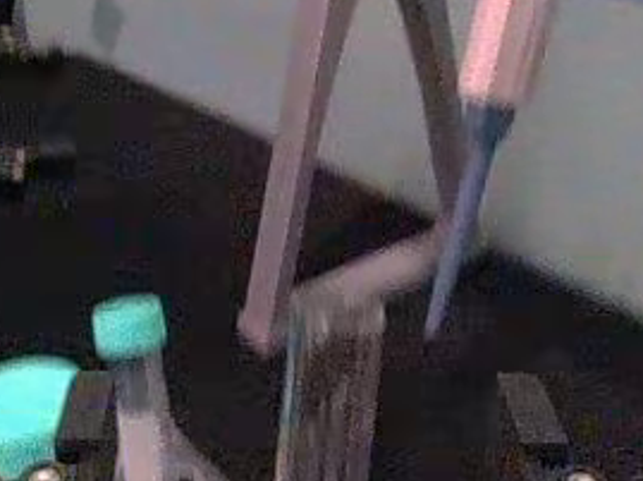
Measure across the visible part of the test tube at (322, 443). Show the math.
Actual size ≈ 1.7 cm
Edge pixels: (280, 439), (368, 448)
Size in the image = √((368 − 280)² + (448 − 439)²) = 88 px
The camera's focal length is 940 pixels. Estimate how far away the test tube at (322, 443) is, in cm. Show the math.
Distance from the camera = focal length × actual size ÷ size in the image = 940 × 1.7 ÷ 88 = 18.2 cm
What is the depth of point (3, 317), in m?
0.520
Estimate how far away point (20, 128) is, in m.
0.794
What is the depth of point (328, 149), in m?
0.693
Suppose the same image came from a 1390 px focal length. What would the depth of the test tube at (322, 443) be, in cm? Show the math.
Distance from the camera = focal length × actual size ÷ size in the image = 1390 × 1.7 ÷ 88 = 26.9 cm
